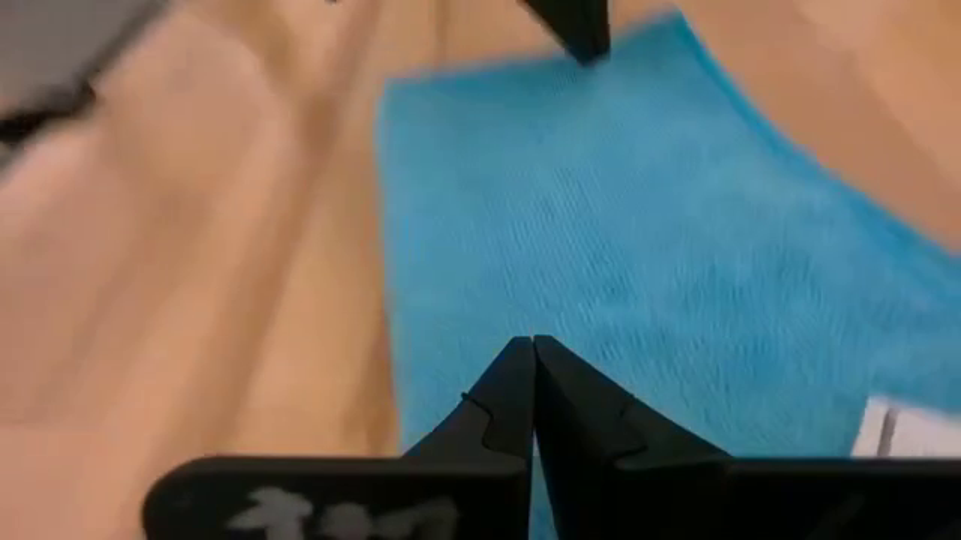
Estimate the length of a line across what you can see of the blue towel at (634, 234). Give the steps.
Real size ~ 18.0 cm
Opposite edges: (385, 234), (916, 234)
Apparent size = 916 - 385 = 531 px
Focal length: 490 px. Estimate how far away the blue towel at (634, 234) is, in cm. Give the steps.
Distance from the camera = focal length * real size / apparent size = 490 * 18.0 / 531 = 16.6 cm
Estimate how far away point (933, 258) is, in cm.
14.8
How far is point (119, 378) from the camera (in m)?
0.163
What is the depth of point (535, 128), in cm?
21.2
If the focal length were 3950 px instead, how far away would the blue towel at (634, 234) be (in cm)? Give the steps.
Distance from the camera = focal length * real size / apparent size = 3950 * 18.0 / 531 = 133.9 cm
